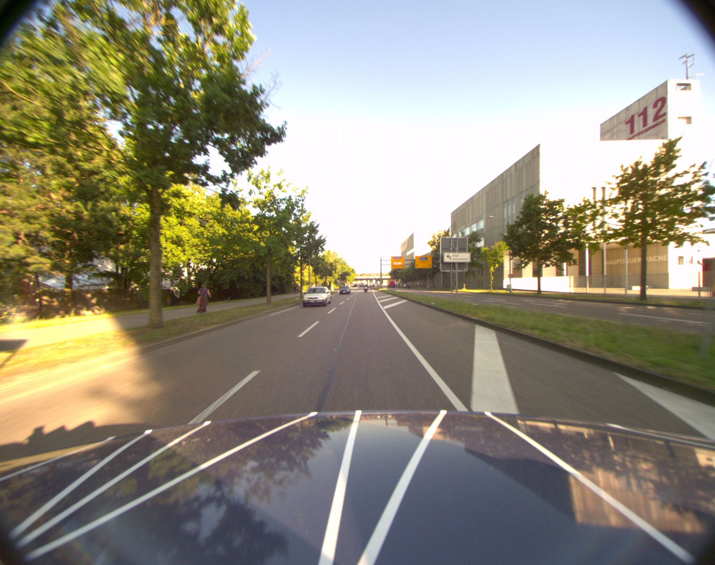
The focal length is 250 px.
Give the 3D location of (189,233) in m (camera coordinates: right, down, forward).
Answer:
(-15.22, -4.64, 22.60)

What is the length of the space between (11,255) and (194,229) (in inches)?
581

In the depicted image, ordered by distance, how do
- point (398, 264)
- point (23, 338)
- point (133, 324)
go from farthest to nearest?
point (398, 264) → point (133, 324) → point (23, 338)

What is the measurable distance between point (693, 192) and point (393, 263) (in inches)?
1852

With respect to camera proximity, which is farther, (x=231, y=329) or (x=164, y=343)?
(x=231, y=329)

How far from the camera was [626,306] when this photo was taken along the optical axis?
54.4 feet

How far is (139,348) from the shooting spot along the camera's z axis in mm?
6262

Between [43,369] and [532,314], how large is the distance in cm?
1416

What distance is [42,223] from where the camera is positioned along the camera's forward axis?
12.1 m

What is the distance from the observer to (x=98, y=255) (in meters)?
17.3

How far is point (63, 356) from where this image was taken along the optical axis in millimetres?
5900

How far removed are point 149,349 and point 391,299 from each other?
20347mm

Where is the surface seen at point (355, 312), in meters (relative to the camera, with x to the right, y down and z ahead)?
(-0.17, 1.55, 14.51)

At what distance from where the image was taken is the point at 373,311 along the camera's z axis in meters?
14.7

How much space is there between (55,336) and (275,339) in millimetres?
6971

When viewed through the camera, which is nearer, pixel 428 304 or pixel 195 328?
pixel 195 328

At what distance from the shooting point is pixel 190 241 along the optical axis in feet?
74.6

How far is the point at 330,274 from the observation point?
4792cm

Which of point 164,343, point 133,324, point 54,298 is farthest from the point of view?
point 54,298

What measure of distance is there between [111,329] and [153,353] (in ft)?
16.5

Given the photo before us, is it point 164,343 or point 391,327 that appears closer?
point 164,343

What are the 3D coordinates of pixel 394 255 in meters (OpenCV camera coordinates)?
(8.67, -7.04, 60.35)

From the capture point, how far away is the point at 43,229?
12.6 m
